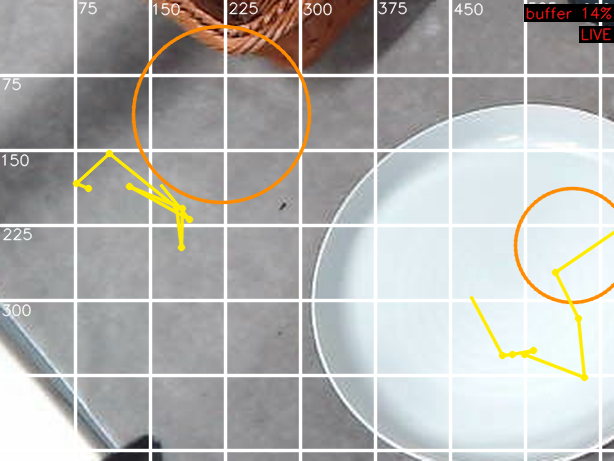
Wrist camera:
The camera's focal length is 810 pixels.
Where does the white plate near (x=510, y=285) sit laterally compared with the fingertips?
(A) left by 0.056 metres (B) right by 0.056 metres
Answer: B
